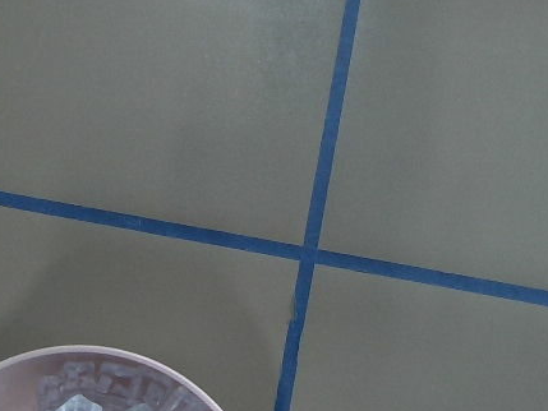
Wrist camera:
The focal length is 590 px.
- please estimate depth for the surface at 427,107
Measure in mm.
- Approximately 417 millimeters
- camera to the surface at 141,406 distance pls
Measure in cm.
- Approximately 33.0 centimeters
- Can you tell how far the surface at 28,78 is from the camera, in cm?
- Approximately 41.0 centimeters
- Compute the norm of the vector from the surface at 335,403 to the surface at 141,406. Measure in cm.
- Approximately 13.1 centimeters
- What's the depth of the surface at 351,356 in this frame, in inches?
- Approximately 15.5 inches
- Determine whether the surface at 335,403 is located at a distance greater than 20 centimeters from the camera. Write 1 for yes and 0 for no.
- 1
